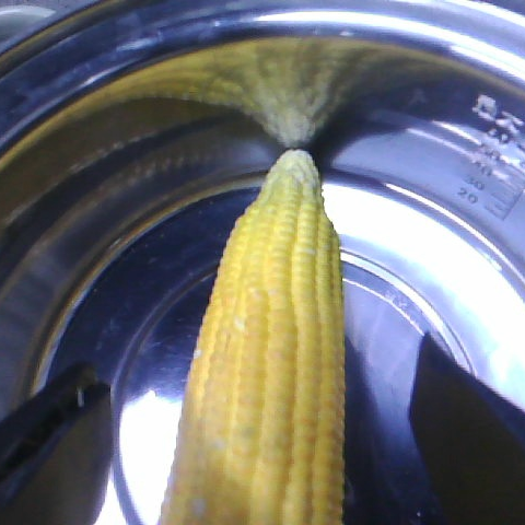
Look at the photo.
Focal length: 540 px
Move the end effector until it points at the corn — how far in each direction, sideways and vertical? (Unit: mm)

left by 1 mm, down by 7 mm

